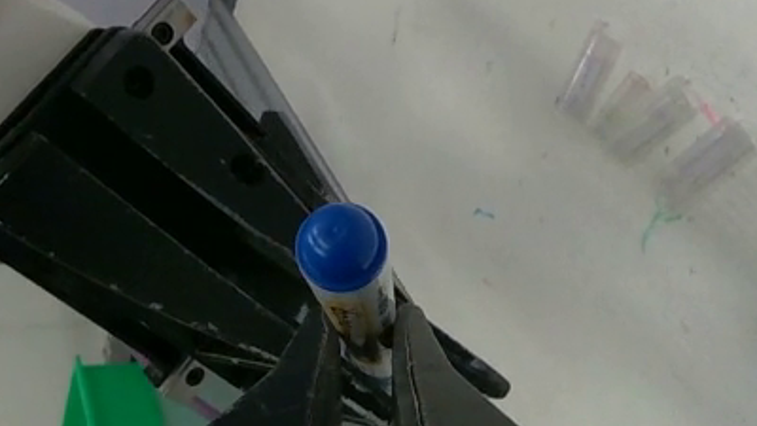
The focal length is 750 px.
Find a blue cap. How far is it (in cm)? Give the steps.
Position in the image: (341, 239)
Edge pixels: (296, 248), (387, 248)
Apparent size = 387 − 296 = 91 px
Actual size ≈ 1.2 cm
Depth = focal length × actual size / apparent size = 750 × 1.2 / 91 = 9.9 cm
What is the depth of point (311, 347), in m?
0.110
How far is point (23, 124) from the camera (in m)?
0.174
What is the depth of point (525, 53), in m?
0.380
